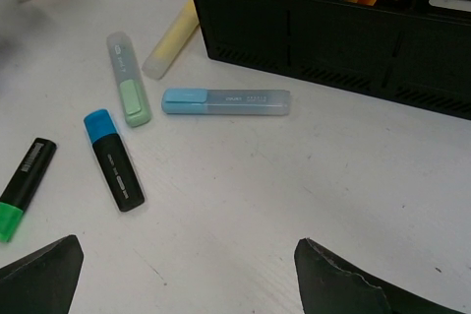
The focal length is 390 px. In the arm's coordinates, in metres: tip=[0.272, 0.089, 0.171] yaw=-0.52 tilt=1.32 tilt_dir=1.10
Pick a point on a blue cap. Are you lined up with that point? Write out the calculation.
Blue cap: at (99, 125)
Spot straight below the gripper: (232, 311)
Gap right in the picture ≈ -0.118 m
Gap up in the picture ≈ 0.168 m
Picture right, in the arm's axes = (cos(yaw), sin(yaw)) = (cos(-0.52), sin(-0.52)) = (0.868, -0.497)
Picture up, in the arm's axes = (-sin(yaw), cos(yaw)) = (0.497, 0.868)
Move = gap right · picture right + gap up · picture up = -0.118 · (0.868, -0.497) + 0.168 · (0.497, 0.868) = (-0.019, 0.204) m
Target = tip + move = (0.272, 0.089) + (-0.019, 0.204) = (0.253, 0.293) m
Length of the move = √((-0.019)² + 0.204²) = 0.205 m
Lined up (within 0.02 m)? 0.205 ≥ 0.02, so no
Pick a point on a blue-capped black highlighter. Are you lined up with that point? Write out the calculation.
Blue-capped black highlighter: at (108, 147)
Spot straight below the gripper: (232, 311)
Gap right in the picture ≈ -0.107 m
Gap up in the picture ≈ 0.145 m
Picture right, in the arm's axes = (cos(yaw), sin(yaw)) = (cos(-0.52), sin(-0.52)) = (0.868, -0.497)
Picture up, in the arm's axes = (-sin(yaw), cos(yaw)) = (0.497, 0.868)
Move = gap right · picture right + gap up · picture up = -0.107 · (0.868, -0.497) + 0.145 · (0.497, 0.868) = (-0.021, 0.179) m
Target = tip + move = (0.272, 0.089) + (-0.021, 0.179) = (0.251, 0.268) m
Length of the move = √((-0.021)² + 0.179²) = 0.180 m
Lined up (within 0.02 m)? 0.180 ≥ 0.02, so no
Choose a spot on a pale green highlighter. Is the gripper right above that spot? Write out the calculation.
Pale green highlighter: at (137, 109)
Spot straight below the gripper: (232, 311)
Gap right in the picture ≈ -0.082 m
Gap up in the picture ≈ 0.182 m
Picture right, in the arm's axes = (cos(yaw), sin(yaw)) = (cos(-0.52), sin(-0.52)) = (0.868, -0.497)
Picture up, in the arm's axes = (-sin(yaw), cos(yaw)) = (0.497, 0.868)
Move = gap right · picture right + gap up · picture up = -0.082 · (0.868, -0.497) + 0.182 · (0.497, 0.868) = (0.019, 0.199) m
Target = tip + move = (0.272, 0.089) + (0.019, 0.199) = (0.291, 0.288) m
Length of the move = √(0.019² + 0.199²) = 0.200 m
Lined up (within 0.02 m)? 0.200 ≥ 0.02, so no
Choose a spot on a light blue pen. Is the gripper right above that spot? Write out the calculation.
Light blue pen: at (178, 100)
Spot straight below the gripper: (232, 311)
Gap right in the picture ≈ -0.043 m
Gap up in the picture ≈ 0.185 m
Picture right, in the arm's axes = (cos(yaw), sin(yaw)) = (cos(-0.52), sin(-0.52)) = (0.868, -0.497)
Picture up, in the arm's axes = (-sin(yaw), cos(yaw)) = (0.497, 0.868)
Move = gap right · picture right + gap up · picture up = -0.043 · (0.868, -0.497) + 0.185 · (0.497, 0.868) = (0.055, 0.182) m
Target = tip + move = (0.272, 0.089) + (0.055, 0.182) = (0.327, 0.271) m
Length of the move = √(0.055² + 0.182²) = 0.190 m
Lined up (within 0.02 m)? 0.190 ≥ 0.02, so no
